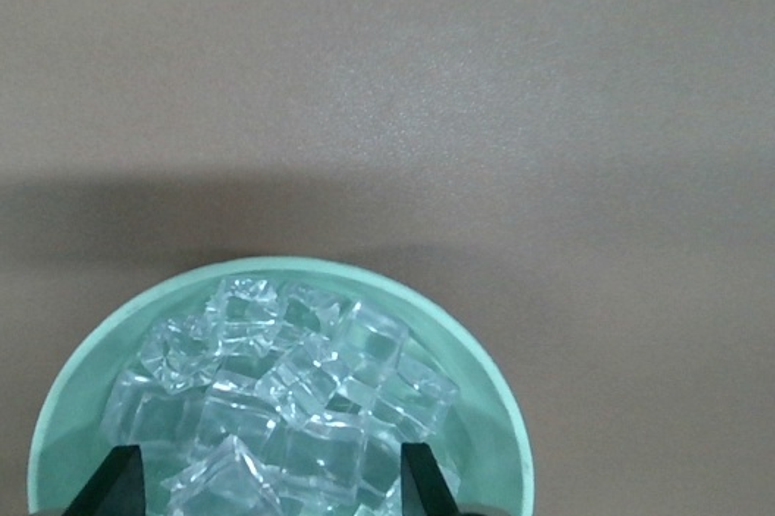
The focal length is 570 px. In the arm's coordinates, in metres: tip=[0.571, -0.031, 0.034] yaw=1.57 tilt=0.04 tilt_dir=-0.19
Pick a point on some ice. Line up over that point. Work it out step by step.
Ice: pixel (276, 440)
Going straight down, the gripper lands at: (274, 438)
Offset right in the image: about 0.001 m
Offset up in the image: about -0.001 m
Image right, in the arm's axes = (cos(yaw), sin(yaw)) = (cos(1.57), sin(1.57)) = (0.001, 1.000)
Image up, in the arm's axes = (-sin(yaw), cos(yaw)) = (-1.000, 0.001)
Move = offset right * image right + offset up * image up = 0.001 * (0.001, 1.000) + (-0.001) * (-1.000, 0.001) = (0.001, 0.001) m
New position = tip + move = (0.571, -0.031) + (0.001, 0.001) = (0.572, -0.030) m
Length of the move = sqrt(0.001^2 + 0.001^2) = 0.001 m
Already lined up (within 0.02 m)? 0.001 < 0.02, so yes
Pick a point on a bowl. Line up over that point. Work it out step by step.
Bowl: pixel (71, 403)
Going straight down, the gripper lands at: (274, 438)
Offset right in the image: about -0.054 m
Offset up in the image: about 0.022 m
Image right, in the arm's axes = (cos(yaw), sin(yaw)) = (cos(1.57), sin(1.57)) = (0.001, 1.000)
Image up, in the arm's axes = (-sin(yaw), cos(yaw)) = (-1.000, 0.001)
Move = offset right * image right + offset up * image up = -0.054 * (0.001, 1.000) + 0.022 * (-1.000, 0.001) = (-0.022, -0.054) m
New position = tip + move = (0.571, -0.031) + (-0.022, -0.054) = (0.549, -0.085) m
Length of the move = sqrt((-0.022)^2 + (-0.054)^2) = 0.058 m
Already lined up (within 0.02 m)? 0.058 >= 0.02, so no
